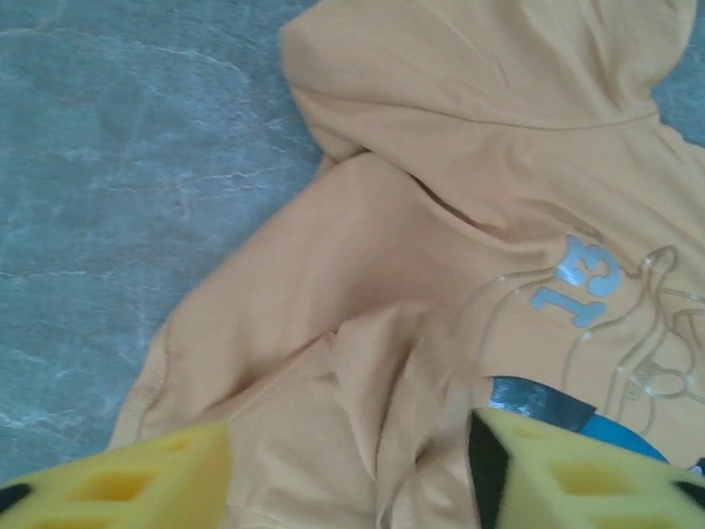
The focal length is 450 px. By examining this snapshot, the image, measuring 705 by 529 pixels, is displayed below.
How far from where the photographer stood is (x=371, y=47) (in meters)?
0.22

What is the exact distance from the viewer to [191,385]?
0.695ft

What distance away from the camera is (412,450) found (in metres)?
0.19

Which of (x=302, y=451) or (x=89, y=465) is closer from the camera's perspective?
(x=89, y=465)

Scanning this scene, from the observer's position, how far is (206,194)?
0.21 metres

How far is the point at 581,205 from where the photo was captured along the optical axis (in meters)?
0.21

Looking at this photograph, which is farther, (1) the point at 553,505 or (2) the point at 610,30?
(2) the point at 610,30

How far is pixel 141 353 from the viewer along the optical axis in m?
0.21

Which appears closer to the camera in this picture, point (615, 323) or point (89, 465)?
point (89, 465)

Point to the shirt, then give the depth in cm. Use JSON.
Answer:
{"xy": [371, 336], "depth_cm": 19.4}

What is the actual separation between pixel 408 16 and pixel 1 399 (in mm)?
270

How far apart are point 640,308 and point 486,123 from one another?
0.11 meters

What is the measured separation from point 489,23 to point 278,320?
0.17m

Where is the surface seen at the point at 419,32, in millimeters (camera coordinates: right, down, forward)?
(32, -112, 217)

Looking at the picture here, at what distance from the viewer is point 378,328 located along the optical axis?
0.638ft

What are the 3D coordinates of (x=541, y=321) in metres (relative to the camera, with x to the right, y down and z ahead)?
(0.089, 0.027, 0.213)

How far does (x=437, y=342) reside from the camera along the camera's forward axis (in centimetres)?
19.8

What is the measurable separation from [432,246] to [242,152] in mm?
101
